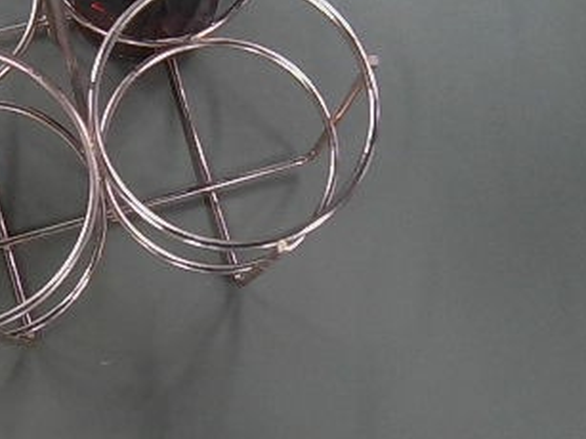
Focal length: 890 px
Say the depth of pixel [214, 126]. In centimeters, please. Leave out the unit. 38.2
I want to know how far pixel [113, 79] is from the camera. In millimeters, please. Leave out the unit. 378
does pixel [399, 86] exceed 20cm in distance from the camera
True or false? true
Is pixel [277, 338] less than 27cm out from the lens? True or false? false
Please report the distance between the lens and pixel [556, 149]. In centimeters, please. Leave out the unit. 40.6
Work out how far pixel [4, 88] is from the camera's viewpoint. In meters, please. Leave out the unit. 0.370
